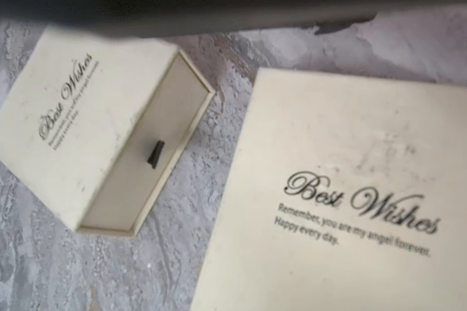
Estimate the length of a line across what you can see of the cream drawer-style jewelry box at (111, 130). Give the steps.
Real size ≈ 8.5 cm
Endpoints: (17, 78), (174, 165)
Apparent size = sqrt((174 - 17)^2 + (165 - 78)^2) = 179 px
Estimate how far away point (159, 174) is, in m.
0.142
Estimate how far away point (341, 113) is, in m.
0.098
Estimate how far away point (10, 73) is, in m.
0.207
